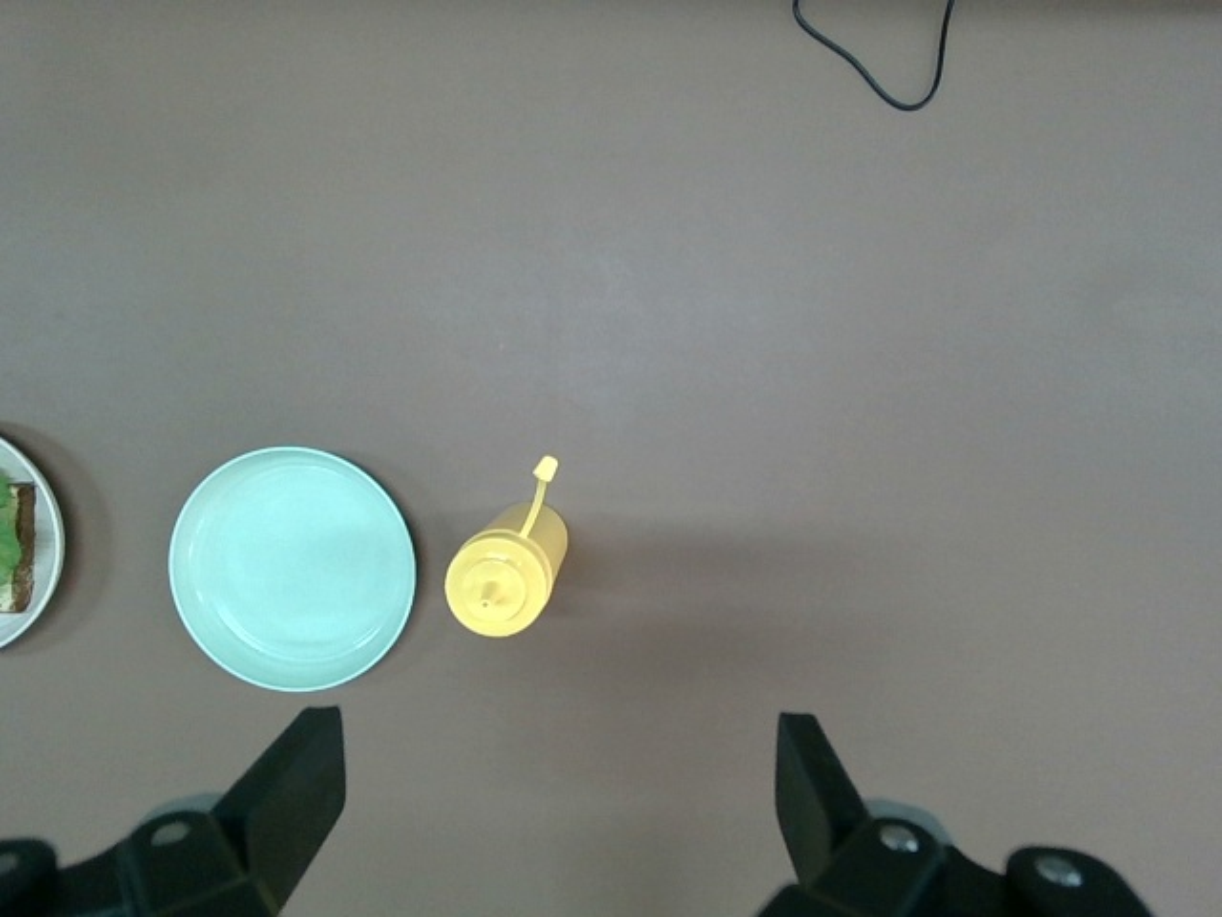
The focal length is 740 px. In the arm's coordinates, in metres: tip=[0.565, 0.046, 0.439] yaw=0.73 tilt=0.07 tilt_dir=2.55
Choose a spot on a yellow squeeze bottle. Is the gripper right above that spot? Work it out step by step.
Yellow squeeze bottle: at (506, 579)
Spot straight below the gripper: (607, 510)
Offset right in the picture ≈ -0.056 m
Offset up in the picture ≈ -0.021 m
Picture right, in the arm's axes = (cos(yaw), sin(yaw)) = (cos(0.73), sin(0.73)) = (0.745, 0.667)
Picture up, in the arm's axes = (-sin(yaw), cos(yaw)) = (-0.667, 0.745)
Move = offset right * picture right + offset up * picture up = -0.056 * (0.745, 0.667) + (-0.021) * (-0.667, 0.745) = (-0.028, -0.053) m
Goal = tip + move = (0.565, 0.046) + (-0.028, -0.053) = (0.537, -0.007) m
Length of the move = sqrt((-0.028)^2 + (-0.053)^2) = 0.060 m
Lined up (within 0.02 m)? 0.060 >= 0.02, so no
